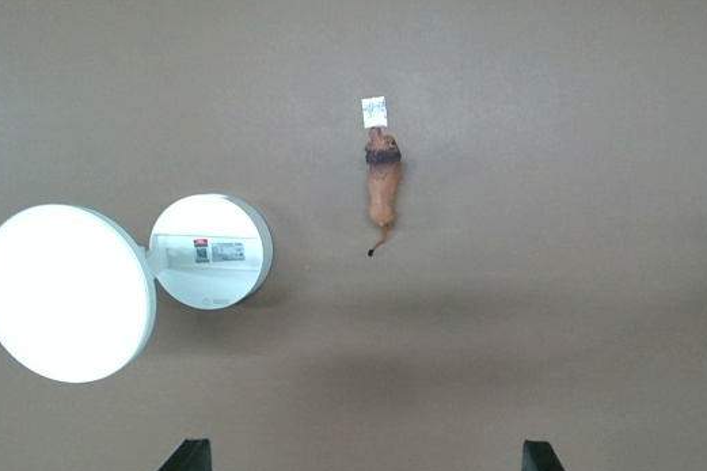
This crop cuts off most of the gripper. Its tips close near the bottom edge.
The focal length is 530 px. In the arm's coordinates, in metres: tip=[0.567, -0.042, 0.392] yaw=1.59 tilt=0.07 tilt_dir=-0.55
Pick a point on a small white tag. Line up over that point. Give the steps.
Small white tag: at (375, 110)
Where the gripper would land: (406, 257)
Error right in the image ≈ -0.030 m
Error up in the image ≈ 0.154 m
Image right, in the arm's axes = (cos(yaw), sin(yaw)) = (cos(1.59), sin(1.59)) = (-0.019, 1.000)
Image up, in the arm's axes = (-sin(yaw), cos(yaw)) = (-1.000, -0.019)
Move = error right × image right + error up × image up = -0.030 × (-0.019, 1.000) + 0.154 × (-1.000, -0.019) = (-0.153, -0.033) m
Goal = tip + move = (0.567, -0.042) + (-0.153, -0.033) = (0.414, -0.075) m
Length of the move = √((-0.153)² + (-0.033)²) = 0.157 m
Already lined up (within 0.02 m)? 0.157 ≥ 0.02, so no
